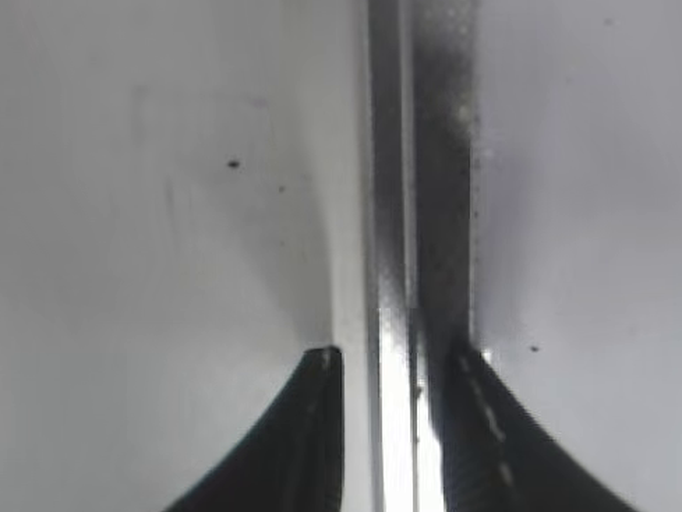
(1) What distance separates the spot at pixel (364, 317) from the camera in m? Return JSON.
Solution: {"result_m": 0.113}
(2) How far into the scene is the spot at pixel (133, 357), counting from the camera in m? Return JSON.
Solution: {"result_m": 0.124}
(3) Can you tell how far the spot at pixel (554, 25) is from the camera in m? Return JSON.
Solution: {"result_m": 0.092}
(4) Give me the range from the camera to the spot at pixel (449, 279). Use m. Return JSON.
Solution: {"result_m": 0.108}
(5) What is the depth value of the spot at pixel (554, 99) in m? Return JSON.
Solution: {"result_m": 0.096}
(6) What's the depth to the spot at pixel (640, 221) in m? Return JSON.
Solution: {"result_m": 0.102}
(7) Work out how far the spot at pixel (463, 290) is from the camera's viewpoint. Use m. Return JSON.
Solution: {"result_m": 0.108}
